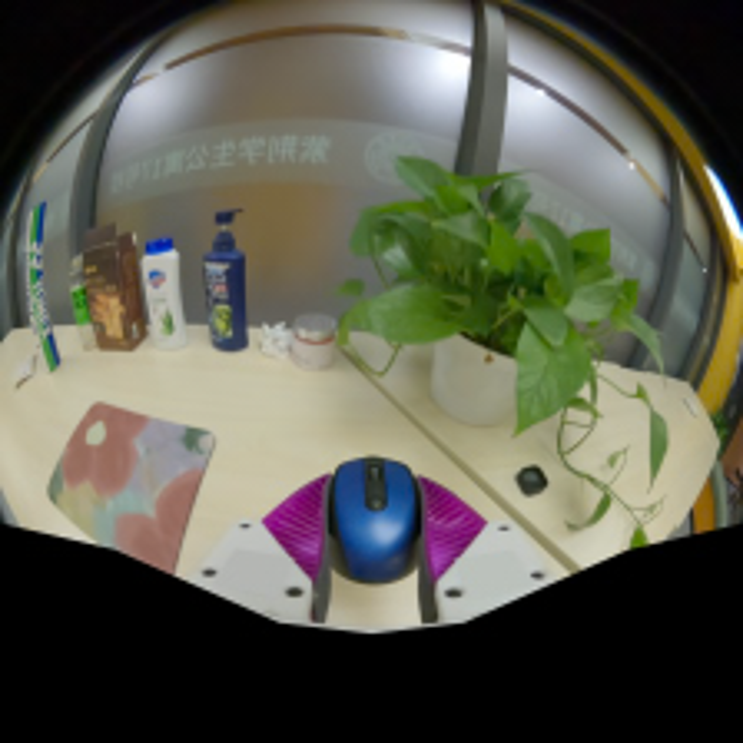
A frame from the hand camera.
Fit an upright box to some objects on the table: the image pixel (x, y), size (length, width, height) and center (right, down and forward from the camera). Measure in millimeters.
- small black square object: [532, 479]; [41, 31, 21]; [206, 143, 313] mm

